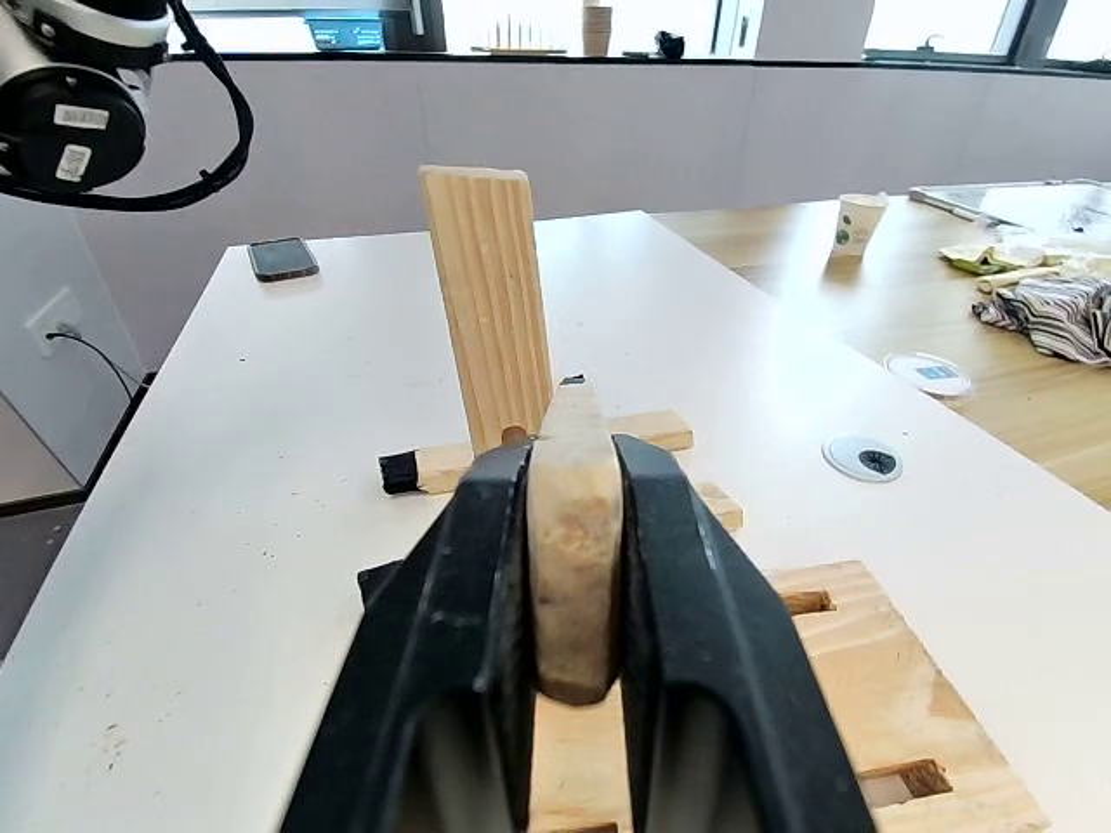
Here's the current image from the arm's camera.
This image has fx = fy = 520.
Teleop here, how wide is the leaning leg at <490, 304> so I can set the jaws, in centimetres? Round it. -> approx. 4 cm
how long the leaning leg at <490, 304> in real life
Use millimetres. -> approx. 96 mm
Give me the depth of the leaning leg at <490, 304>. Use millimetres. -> approx. 195 mm
